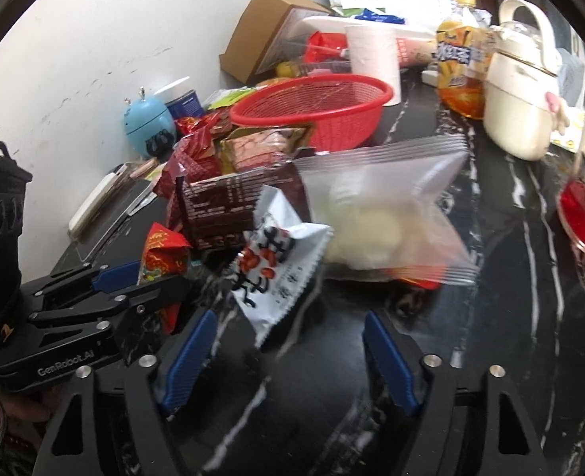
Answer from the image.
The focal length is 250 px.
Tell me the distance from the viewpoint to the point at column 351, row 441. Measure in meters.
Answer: That's 0.086 meters.
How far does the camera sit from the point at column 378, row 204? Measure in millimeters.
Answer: I'd estimate 99 millimeters.
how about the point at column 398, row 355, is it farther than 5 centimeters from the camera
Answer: yes
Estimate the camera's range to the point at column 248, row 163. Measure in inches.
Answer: Its depth is about 6.7 inches.
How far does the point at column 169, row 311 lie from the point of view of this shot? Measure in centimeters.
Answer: The camera is 14.5 centimeters from the point at column 169, row 311.
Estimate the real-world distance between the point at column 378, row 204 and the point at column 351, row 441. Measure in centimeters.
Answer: They're about 11.4 centimeters apart.
